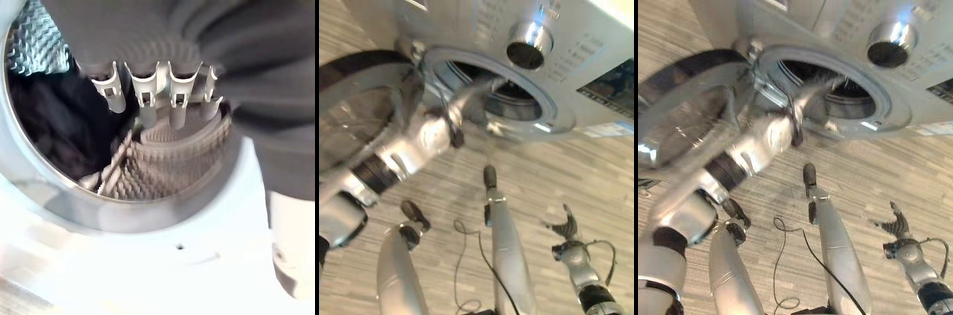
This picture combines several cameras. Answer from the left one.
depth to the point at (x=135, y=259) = 29.3 centimeters
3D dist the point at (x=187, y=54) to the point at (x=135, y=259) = 29.4 centimeters
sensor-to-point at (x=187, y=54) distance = 6.9 centimeters
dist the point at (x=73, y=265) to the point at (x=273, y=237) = 30.9 centimeters
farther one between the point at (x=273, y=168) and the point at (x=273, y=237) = the point at (x=273, y=237)
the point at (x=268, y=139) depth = 6.5 centimeters
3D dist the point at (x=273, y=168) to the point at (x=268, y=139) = 1.3 centimeters
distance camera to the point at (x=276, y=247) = 9.6 centimeters
